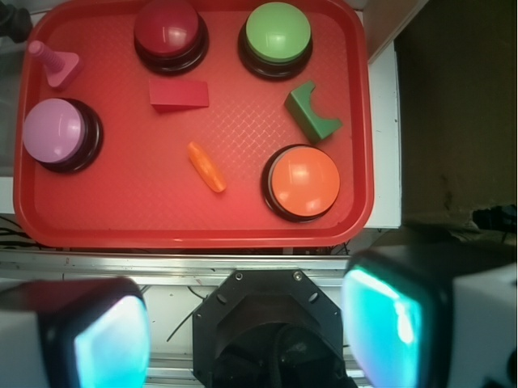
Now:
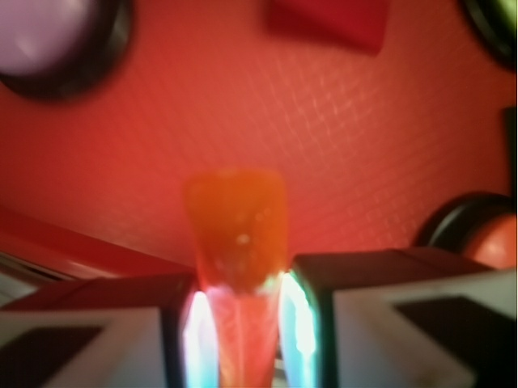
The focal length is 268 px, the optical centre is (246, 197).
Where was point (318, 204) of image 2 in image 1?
[193, 185]
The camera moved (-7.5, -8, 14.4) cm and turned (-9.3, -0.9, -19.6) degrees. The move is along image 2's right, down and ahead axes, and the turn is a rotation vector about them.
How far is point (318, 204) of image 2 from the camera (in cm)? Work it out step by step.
Same point in image 1: (193, 185)
Lens distortion: small
Corrected for the turn = (193, 185) rotated by (9.3, 0.9, 19.6) degrees = (211, 125)
Parallax in x = 211 - 318 = -107 px
Pixels from centre = 211 - 246 = -35 px
Depth = (focal length * move right - pixels from centre * move ahead) / parallax = (268 * (-7.5) - (-35) * 14.4) / (-107) = (-2010 - (-504)) / (-107) = -1506 / (-107) = 14.1 cm
